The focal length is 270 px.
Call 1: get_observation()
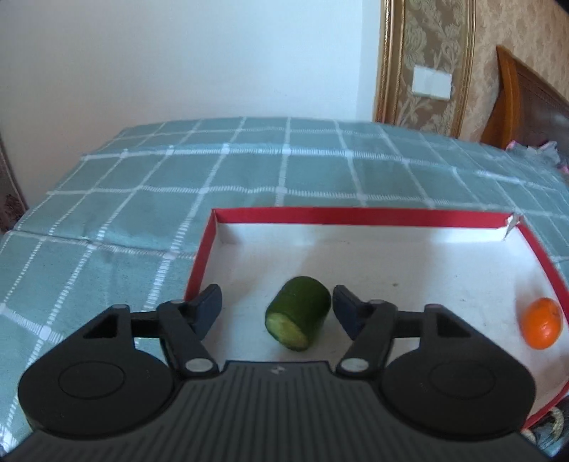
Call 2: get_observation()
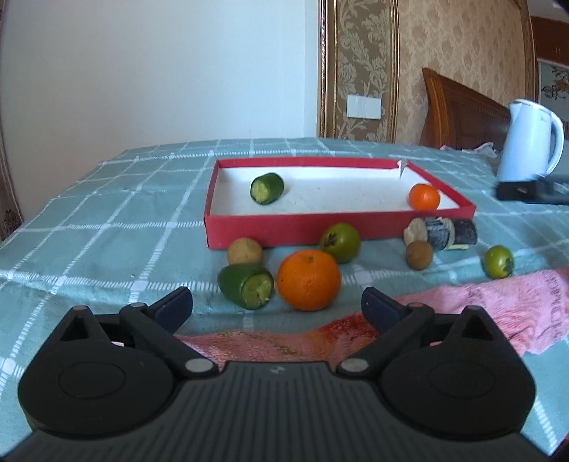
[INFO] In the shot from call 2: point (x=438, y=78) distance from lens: 100 centimetres
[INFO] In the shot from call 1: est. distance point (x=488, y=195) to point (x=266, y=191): 32 centimetres
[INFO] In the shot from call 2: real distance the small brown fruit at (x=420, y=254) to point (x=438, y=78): 130 centimetres
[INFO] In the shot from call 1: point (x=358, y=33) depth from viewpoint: 59 centimetres
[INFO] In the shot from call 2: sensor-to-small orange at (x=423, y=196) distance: 29 centimetres
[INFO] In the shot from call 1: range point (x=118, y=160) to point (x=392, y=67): 69 centimetres
